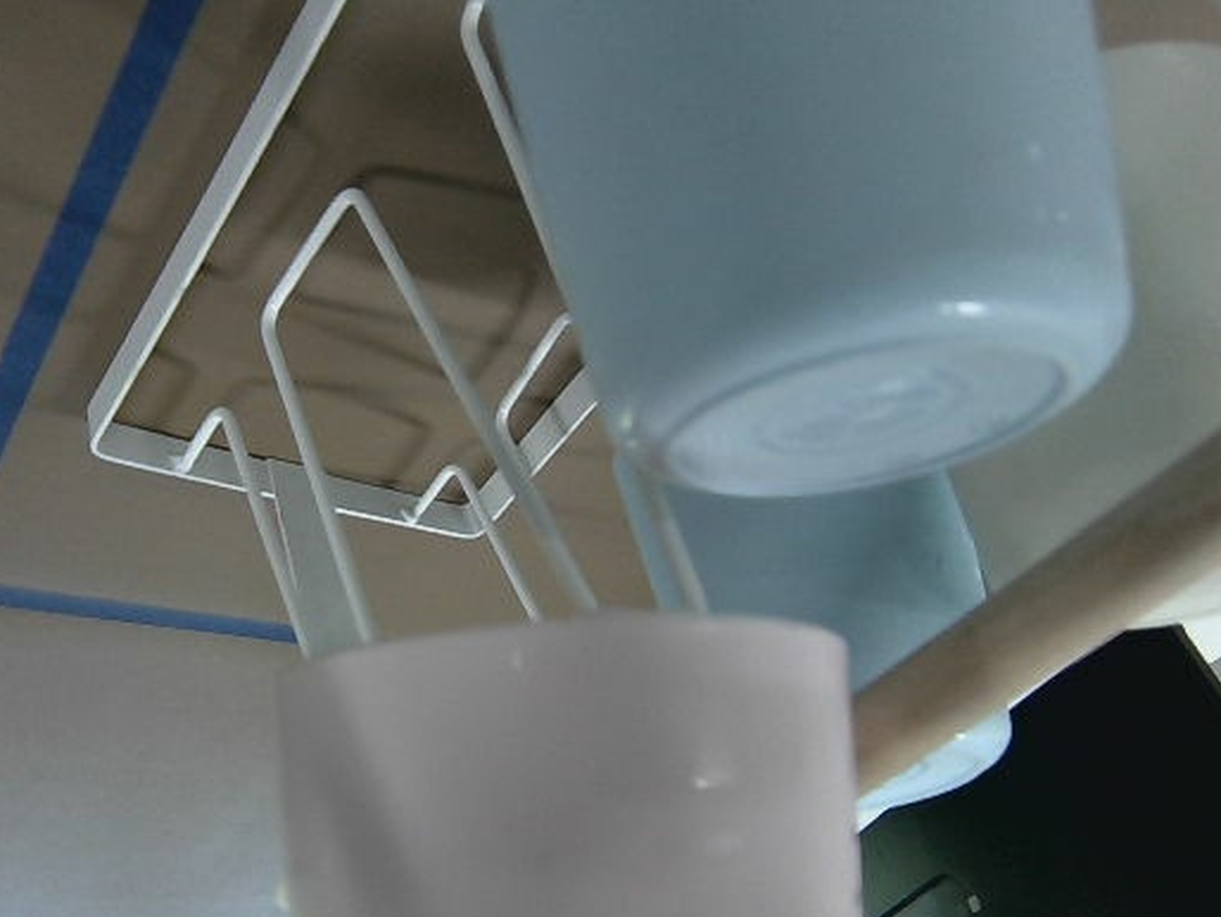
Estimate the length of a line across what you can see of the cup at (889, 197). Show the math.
Physical size ≈ 5.8 cm
Edge pixels: (551, 240), (1112, 170)
Apparent size = √((1112 − 551)² + (240 − 170)²) = 565 px
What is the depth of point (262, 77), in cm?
23.8
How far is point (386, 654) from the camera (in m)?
0.087
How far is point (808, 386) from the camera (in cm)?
11.1
